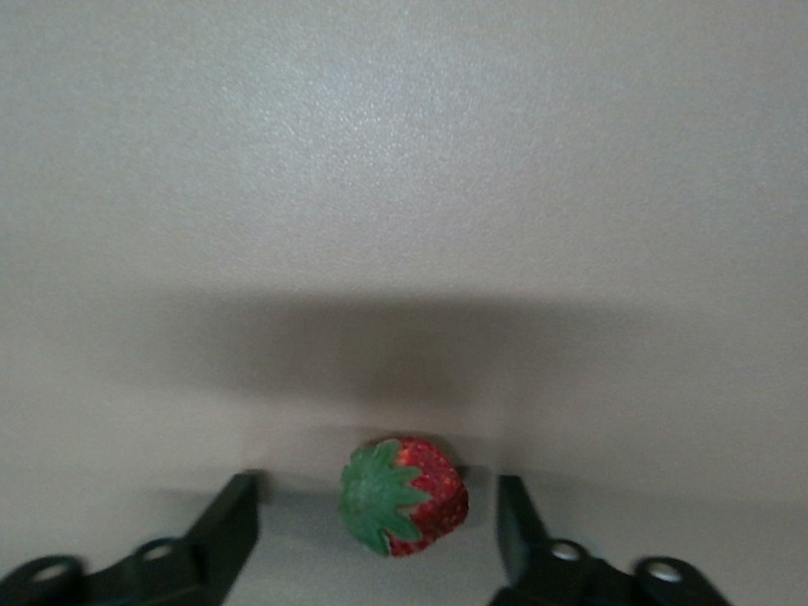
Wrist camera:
the strawberry at [404, 496] lateral offset: right by 1cm
